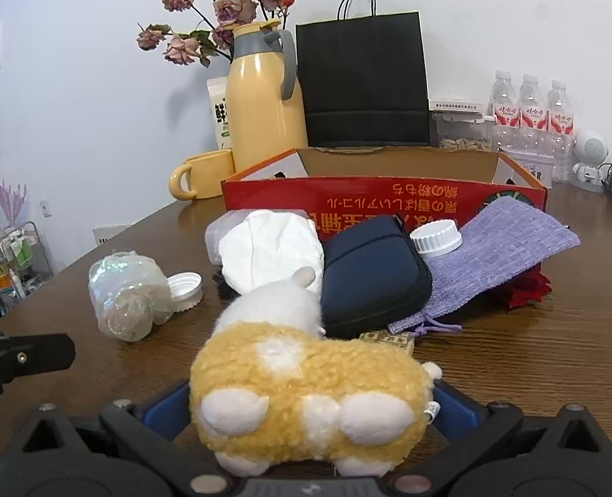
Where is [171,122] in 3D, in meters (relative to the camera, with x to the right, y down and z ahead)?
(-0.387, -0.379, 0.915)

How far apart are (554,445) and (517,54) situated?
0.788m

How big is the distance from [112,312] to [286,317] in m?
0.146

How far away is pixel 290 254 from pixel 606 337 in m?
0.248

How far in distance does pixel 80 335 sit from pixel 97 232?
3.839ft

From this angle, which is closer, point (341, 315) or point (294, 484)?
point (294, 484)

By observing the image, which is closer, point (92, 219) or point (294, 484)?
point (294, 484)

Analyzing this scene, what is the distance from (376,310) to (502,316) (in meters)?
0.103

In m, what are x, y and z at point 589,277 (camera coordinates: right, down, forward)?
(0.265, 0.016, 0.246)

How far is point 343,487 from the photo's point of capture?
4.9 centimetres

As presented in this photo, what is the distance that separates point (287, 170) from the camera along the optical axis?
50.7 centimetres

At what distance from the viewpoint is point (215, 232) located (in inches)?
12.29

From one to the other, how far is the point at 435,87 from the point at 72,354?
76.4 centimetres

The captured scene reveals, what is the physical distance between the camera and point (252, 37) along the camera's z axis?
52.0 cm

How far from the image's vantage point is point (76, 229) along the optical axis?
1271mm

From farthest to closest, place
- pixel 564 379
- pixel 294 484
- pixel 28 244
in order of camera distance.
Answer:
pixel 28 244 → pixel 564 379 → pixel 294 484

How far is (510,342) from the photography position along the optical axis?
0.615 ft

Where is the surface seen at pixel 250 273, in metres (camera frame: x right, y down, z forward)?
(-0.038, 0.017, 0.239)

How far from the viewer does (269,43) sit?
527 millimetres

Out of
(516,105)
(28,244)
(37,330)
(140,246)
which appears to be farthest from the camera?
(28,244)

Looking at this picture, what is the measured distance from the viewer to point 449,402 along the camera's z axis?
100mm

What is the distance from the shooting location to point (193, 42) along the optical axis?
0.584 m

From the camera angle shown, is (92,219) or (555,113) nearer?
(555,113)
